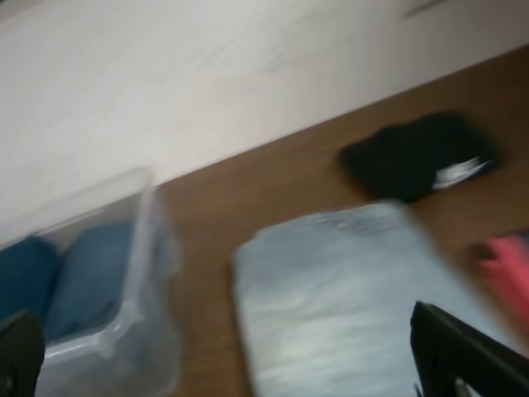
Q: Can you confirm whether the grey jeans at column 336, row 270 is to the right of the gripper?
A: yep
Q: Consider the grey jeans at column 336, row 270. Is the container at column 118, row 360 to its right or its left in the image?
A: left
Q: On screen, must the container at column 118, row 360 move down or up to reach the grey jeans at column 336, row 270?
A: up
